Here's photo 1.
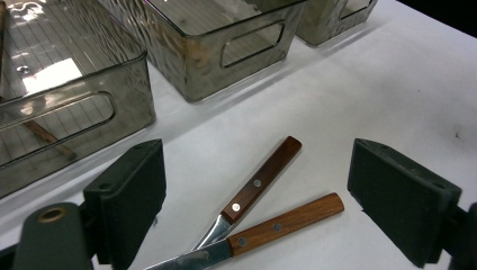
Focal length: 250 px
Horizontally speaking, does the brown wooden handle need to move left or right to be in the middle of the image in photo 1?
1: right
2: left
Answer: 2: left
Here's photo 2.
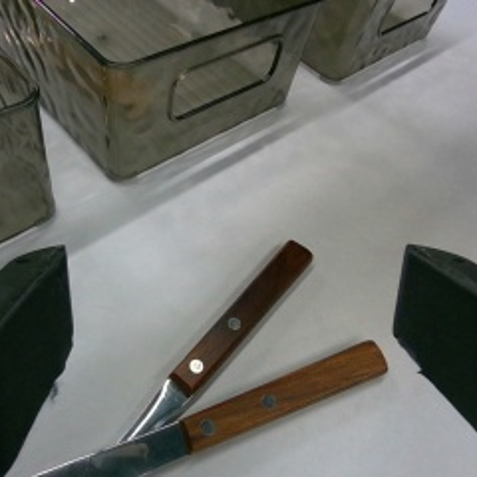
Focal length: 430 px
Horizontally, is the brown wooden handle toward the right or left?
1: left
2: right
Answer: 2: right
